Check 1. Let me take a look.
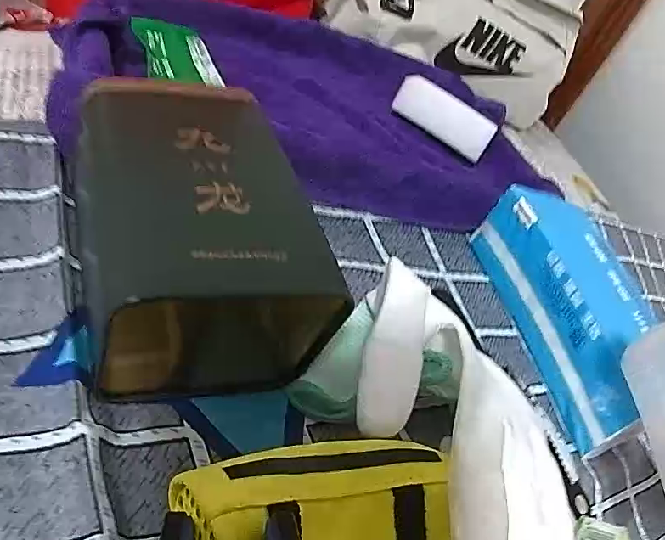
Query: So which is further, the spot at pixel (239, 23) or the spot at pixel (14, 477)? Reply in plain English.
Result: The spot at pixel (239, 23), I'd say.
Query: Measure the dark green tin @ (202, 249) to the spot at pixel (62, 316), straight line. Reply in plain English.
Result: Close to 71 mm.
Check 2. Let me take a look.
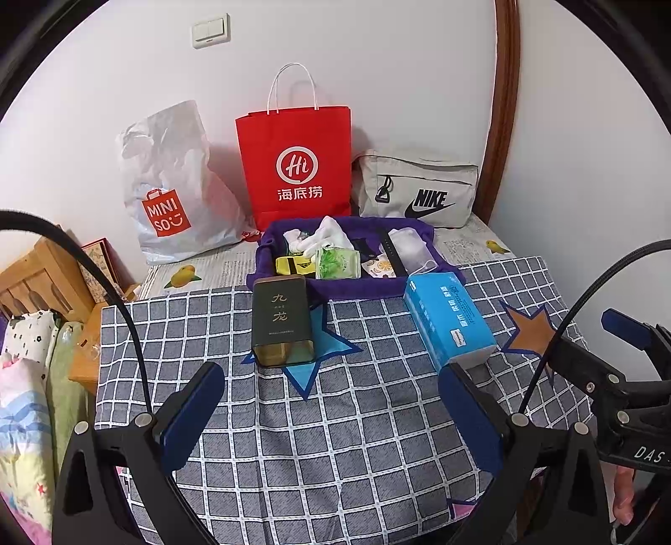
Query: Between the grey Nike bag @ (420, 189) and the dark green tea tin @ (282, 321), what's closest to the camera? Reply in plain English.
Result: Looks like the dark green tea tin.
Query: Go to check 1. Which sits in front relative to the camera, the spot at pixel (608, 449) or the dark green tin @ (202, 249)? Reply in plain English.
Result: The dark green tin @ (202, 249) is closer to the camera.
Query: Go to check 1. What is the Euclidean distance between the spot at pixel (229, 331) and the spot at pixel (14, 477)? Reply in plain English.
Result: 84 mm
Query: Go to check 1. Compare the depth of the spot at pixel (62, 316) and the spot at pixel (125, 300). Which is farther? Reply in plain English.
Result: The spot at pixel (62, 316) sits farther back.
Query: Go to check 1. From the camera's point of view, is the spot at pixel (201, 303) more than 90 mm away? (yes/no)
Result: yes
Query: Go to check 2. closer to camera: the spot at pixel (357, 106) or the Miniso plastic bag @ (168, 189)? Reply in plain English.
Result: That would be the Miniso plastic bag @ (168, 189).
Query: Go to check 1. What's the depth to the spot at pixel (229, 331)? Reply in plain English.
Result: It's 158 mm away.
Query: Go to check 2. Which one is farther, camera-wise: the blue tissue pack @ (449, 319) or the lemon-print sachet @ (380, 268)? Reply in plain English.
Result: The lemon-print sachet is more distant.
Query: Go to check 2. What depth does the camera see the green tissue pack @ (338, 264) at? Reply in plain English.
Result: Approximately 415 mm.
